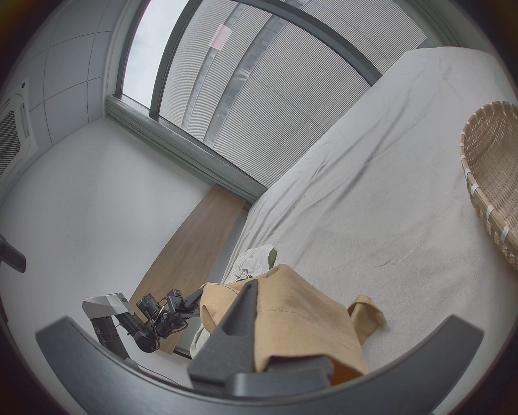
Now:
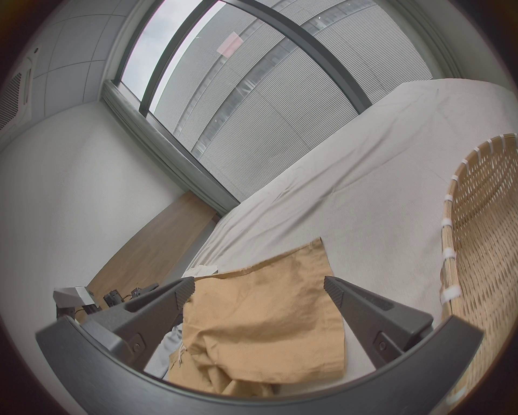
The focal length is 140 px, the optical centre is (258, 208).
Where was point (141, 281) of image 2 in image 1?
[189, 276]
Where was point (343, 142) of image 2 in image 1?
[366, 113]
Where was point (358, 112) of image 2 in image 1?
[370, 83]
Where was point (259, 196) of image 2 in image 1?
[291, 176]
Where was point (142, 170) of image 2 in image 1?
[166, 173]
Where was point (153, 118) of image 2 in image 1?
[166, 122]
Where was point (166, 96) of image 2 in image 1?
[175, 98]
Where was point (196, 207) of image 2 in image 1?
[226, 199]
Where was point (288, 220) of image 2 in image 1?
[339, 188]
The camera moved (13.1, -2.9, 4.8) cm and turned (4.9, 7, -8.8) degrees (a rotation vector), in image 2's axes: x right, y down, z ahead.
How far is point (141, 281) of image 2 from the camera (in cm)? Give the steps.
Same point in image 1: (189, 276)
Lens distortion: too large to triangulate
Estimated depth ≈ 71.7 cm
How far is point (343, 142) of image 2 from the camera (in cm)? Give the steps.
Same point in image 1: (366, 113)
Lens distortion: too large to triangulate
Estimated depth ≈ 54.1 cm
